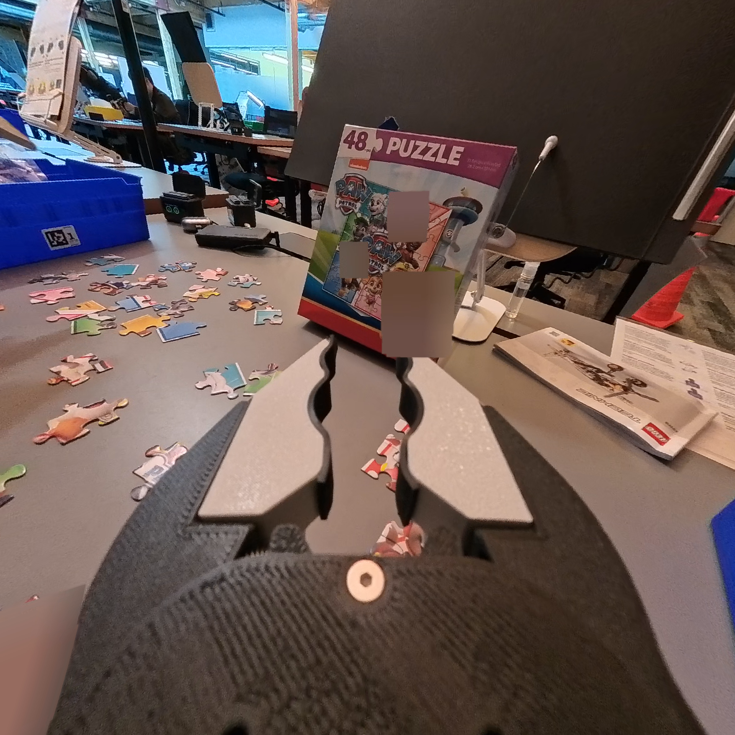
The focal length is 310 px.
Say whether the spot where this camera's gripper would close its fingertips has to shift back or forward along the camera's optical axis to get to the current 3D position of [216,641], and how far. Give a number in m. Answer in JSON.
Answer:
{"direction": "back", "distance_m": 0.109}

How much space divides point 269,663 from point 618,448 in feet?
1.13

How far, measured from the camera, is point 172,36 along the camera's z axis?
2.05m

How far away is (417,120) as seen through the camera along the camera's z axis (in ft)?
1.15

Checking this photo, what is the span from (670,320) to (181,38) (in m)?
3.85

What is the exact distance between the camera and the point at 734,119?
232 millimetres

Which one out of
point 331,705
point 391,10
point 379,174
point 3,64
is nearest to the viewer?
point 331,705

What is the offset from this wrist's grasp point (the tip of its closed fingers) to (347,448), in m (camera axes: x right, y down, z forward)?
(-0.017, 0.080, 0.100)

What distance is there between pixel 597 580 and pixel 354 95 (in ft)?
1.67

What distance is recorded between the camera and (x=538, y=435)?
11.28 inches

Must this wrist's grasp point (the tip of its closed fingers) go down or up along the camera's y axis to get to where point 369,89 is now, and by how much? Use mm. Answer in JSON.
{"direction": "up", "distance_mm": 324}

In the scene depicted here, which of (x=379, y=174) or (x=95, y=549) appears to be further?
(x=379, y=174)

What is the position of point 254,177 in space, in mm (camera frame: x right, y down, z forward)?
(-1013, -1705, 2771)

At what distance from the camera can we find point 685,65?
0.24 metres

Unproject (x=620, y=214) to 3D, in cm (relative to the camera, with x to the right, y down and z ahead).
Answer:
(22.3, -13.5, 27.2)

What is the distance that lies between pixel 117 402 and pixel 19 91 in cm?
633.1

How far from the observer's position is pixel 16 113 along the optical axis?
4.411ft

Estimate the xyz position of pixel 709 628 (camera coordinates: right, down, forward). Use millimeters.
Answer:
(198, 150, 178)

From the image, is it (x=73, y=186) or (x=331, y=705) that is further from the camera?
(x=73, y=186)

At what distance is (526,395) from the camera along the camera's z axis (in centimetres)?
33.2

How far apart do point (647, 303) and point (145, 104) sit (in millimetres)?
2995

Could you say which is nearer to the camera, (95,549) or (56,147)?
(95,549)

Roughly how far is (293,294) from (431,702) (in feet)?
1.54

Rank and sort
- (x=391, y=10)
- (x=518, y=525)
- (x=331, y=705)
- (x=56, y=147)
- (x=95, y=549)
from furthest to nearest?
(x=56, y=147), (x=391, y=10), (x=95, y=549), (x=518, y=525), (x=331, y=705)

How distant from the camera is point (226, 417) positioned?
0.09m

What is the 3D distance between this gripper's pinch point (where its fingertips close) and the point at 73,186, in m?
0.58

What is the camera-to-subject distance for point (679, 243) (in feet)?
0.84
